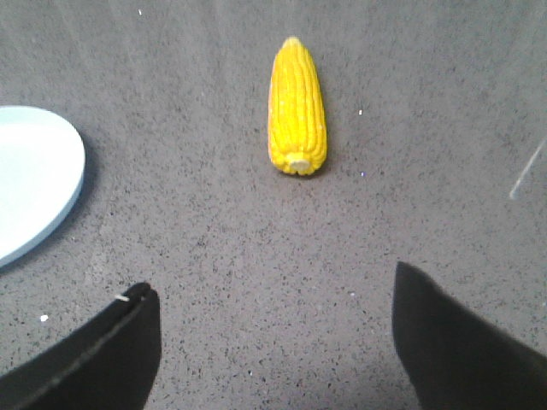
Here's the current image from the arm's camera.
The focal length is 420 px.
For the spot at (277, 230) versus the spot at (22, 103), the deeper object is the spot at (22, 103).
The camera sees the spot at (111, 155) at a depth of 0.392 meters.
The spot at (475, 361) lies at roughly 0.076 meters from the camera.
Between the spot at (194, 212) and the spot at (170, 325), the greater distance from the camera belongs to the spot at (194, 212).
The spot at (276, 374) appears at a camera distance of 0.274 meters.
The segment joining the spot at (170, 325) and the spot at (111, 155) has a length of 0.178 meters.
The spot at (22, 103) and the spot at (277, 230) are 0.305 meters apart.
